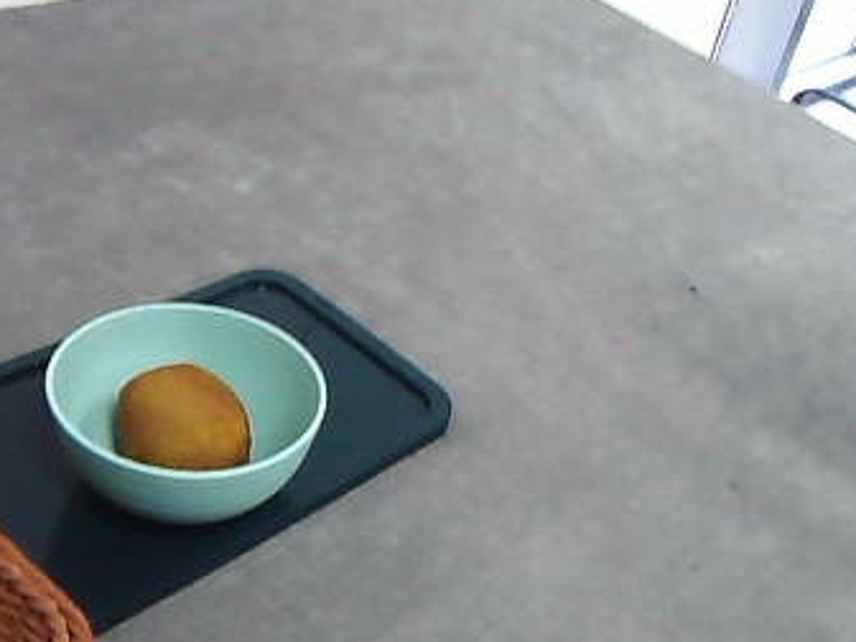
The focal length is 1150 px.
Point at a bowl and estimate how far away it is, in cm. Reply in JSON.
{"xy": [266, 368], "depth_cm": 56.2}
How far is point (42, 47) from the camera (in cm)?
84.1
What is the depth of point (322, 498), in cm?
56.4
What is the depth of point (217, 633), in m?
0.49
